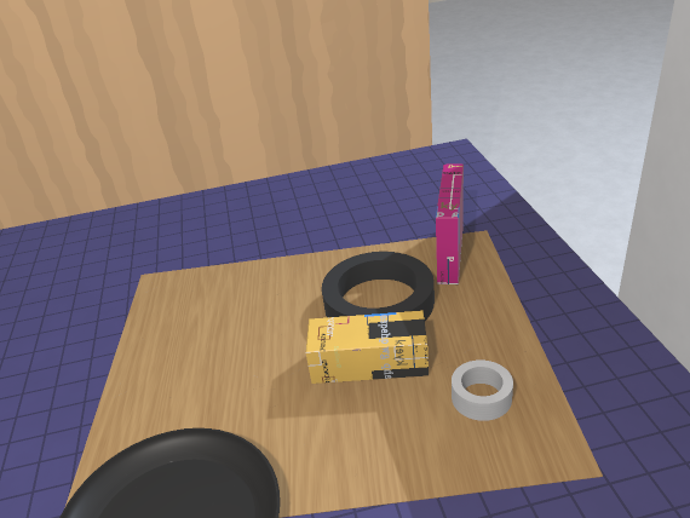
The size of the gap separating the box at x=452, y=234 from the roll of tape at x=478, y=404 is 127 millimeters.
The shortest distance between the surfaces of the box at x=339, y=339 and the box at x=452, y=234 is 86 millimeters.
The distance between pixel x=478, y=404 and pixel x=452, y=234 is 179 millimeters.
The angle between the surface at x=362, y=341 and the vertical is 88°.
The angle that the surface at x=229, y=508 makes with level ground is 0°.
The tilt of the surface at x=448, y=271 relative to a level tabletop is 90°.
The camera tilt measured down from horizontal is 34°.
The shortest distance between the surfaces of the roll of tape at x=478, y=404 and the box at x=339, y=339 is 25 millimeters.
